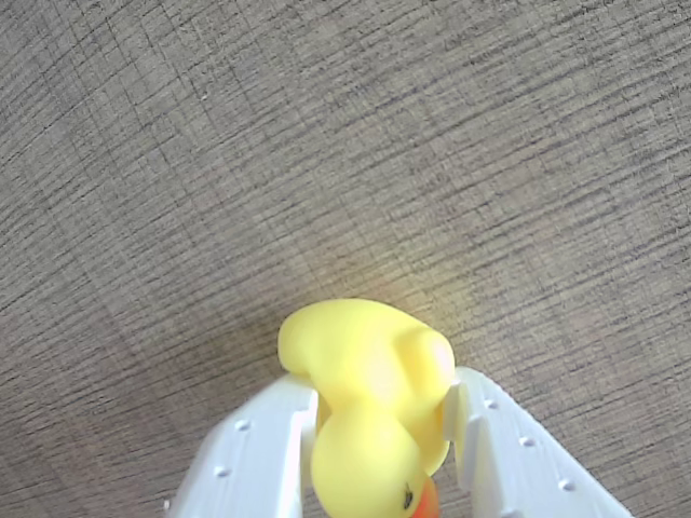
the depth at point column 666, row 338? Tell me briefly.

It's roughly 3.9 in from the lens.

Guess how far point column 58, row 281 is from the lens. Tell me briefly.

Roughly 4.5 in.

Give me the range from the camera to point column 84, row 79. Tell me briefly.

Approximately 3.7 in.

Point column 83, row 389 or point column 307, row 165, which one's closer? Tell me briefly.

Point column 307, row 165 is closer.

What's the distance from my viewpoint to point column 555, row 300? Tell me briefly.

It's 3.9 in away.

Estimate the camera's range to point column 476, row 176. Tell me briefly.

Its depth is about 3.7 in.

